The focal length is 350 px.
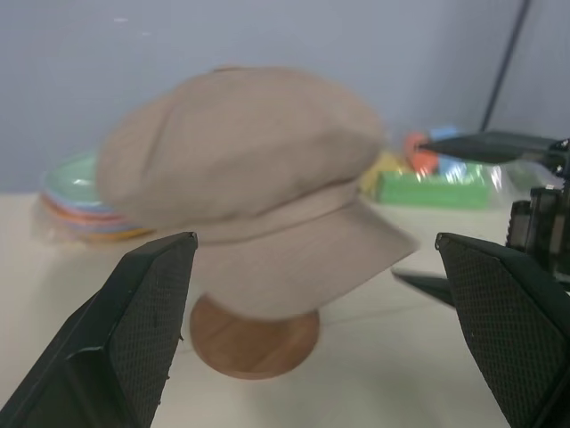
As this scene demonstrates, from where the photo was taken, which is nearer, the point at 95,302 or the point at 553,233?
the point at 95,302

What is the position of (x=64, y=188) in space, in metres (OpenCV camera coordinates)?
(-0.314, -0.039, 0.496)

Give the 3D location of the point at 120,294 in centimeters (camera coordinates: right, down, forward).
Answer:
(-3.1, 1.5, 6.5)

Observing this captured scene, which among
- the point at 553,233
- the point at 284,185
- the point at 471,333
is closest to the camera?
the point at 471,333

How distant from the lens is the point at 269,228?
9.46 inches

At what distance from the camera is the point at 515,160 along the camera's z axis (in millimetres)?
174

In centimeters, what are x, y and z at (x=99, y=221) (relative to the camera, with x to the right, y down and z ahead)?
(-25.3, 0.8, 47.7)

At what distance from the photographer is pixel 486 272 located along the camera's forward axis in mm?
79

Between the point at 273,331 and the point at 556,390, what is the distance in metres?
0.327

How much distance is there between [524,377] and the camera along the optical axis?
0.066 metres

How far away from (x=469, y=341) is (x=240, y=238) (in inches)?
6.74

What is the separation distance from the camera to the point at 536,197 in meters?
0.182

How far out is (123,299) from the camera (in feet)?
0.210

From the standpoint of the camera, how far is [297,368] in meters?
0.340

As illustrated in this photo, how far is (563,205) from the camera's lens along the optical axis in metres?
0.165

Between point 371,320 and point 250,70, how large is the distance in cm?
29.1

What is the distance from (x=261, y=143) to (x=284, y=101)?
3.7 centimetres

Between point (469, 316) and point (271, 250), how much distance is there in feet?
0.523

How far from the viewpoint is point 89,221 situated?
0.477 meters

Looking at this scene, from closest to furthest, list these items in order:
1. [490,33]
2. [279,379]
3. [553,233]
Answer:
[553,233], [279,379], [490,33]

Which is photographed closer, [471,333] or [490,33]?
[471,333]

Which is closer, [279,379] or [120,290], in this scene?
[120,290]
